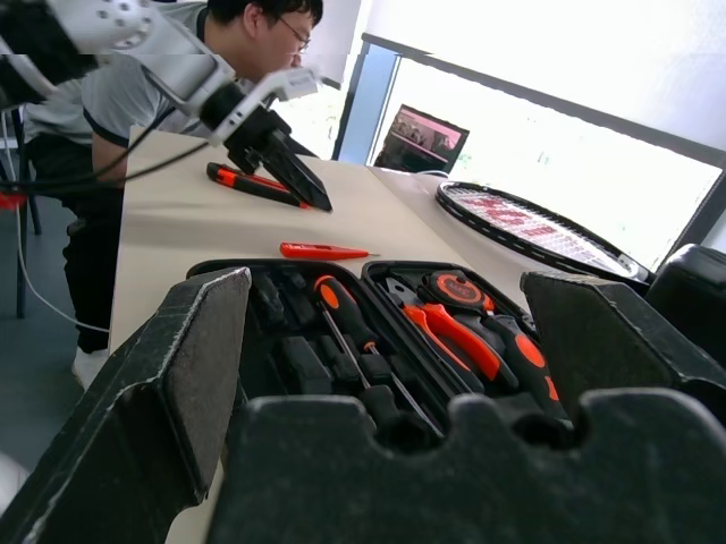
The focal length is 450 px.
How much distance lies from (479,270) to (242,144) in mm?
285

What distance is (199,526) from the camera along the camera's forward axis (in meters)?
0.14

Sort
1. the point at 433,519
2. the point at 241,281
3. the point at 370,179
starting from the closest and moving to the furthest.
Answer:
1. the point at 433,519
2. the point at 241,281
3. the point at 370,179

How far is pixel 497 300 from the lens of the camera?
0.42 meters

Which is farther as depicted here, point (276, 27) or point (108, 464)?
point (276, 27)

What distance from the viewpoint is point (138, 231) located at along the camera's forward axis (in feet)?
1.24

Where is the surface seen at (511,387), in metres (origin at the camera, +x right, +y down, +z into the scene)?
(0.103, 0.079, 0.301)

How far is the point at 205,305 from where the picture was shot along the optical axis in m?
0.07

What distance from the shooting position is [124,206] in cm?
40.5

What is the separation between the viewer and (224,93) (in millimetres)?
386

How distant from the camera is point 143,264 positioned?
1.130ft

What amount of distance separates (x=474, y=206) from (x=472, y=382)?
44.2cm

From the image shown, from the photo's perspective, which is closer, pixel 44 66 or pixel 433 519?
pixel 433 519

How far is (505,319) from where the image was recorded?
37.8 cm

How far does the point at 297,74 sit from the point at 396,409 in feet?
1.00

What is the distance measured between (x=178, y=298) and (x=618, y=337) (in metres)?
0.07

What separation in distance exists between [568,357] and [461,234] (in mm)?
537

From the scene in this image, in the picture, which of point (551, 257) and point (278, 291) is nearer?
point (278, 291)

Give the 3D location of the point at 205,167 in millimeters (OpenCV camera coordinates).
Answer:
(-200, -135, 590)

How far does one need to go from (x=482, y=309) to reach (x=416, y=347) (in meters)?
0.11

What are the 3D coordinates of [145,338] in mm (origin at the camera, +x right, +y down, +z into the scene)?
(-31, 10, 65)

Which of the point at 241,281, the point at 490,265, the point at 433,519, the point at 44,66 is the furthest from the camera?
the point at 490,265

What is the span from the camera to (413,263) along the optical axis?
1.398 ft
